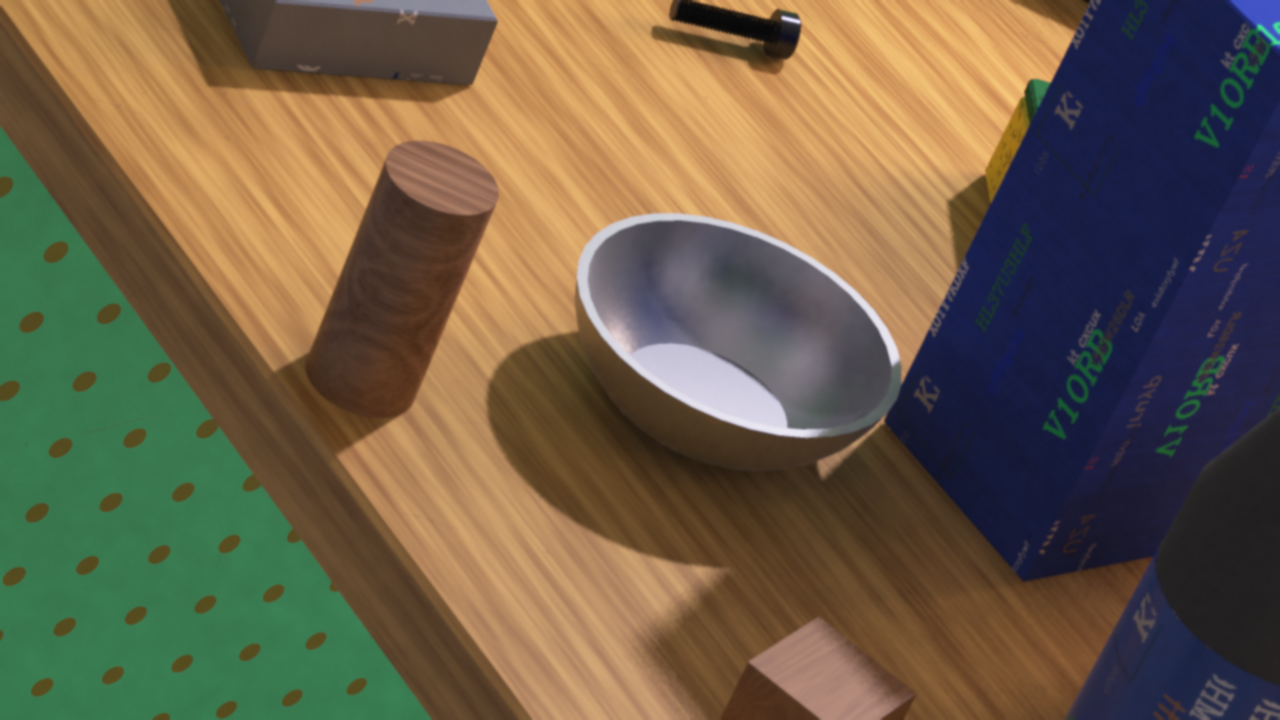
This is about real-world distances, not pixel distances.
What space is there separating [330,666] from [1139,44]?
1112mm

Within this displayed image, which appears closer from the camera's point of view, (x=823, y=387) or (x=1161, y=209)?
(x=1161, y=209)

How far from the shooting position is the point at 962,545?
48.94 inches

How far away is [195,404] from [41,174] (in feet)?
2.508

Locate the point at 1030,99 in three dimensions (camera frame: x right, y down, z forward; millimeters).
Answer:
(120, -80, 1376)

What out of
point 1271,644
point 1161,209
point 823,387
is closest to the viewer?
point 1271,644

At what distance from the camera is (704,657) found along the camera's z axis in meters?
1.163

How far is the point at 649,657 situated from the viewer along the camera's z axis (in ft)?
3.789

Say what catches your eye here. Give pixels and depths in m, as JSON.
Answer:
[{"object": "cylinder", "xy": [401, 278], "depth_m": 1.166}]

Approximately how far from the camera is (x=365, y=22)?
1.308 m

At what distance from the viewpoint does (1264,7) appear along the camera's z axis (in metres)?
1.160

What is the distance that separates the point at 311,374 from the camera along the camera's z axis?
47.06 inches

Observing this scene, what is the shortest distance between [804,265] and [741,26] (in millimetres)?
159

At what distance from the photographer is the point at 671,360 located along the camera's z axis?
125.6 cm

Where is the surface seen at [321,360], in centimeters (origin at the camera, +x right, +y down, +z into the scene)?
(-8.4, 0.0, 119.1)

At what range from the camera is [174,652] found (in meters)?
2.151

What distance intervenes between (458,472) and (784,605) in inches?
3.68

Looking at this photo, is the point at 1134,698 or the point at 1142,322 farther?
the point at 1142,322
